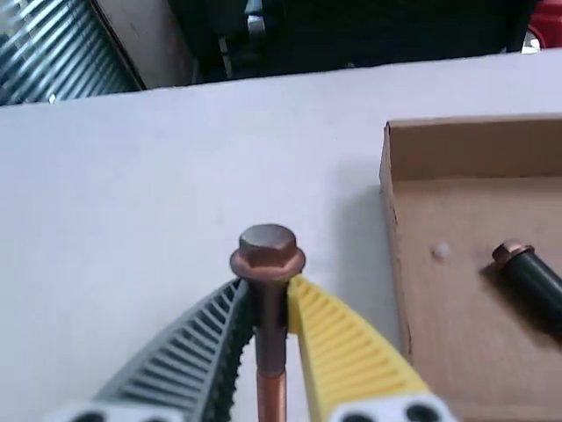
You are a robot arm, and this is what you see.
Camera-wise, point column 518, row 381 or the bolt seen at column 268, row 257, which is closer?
That's the bolt seen at column 268, row 257.

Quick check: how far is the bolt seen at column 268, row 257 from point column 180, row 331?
Just about 0.033 meters.

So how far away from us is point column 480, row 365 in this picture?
Point column 480, row 365 sits about 0.210 meters away.

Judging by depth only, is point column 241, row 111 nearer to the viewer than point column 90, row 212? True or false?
False

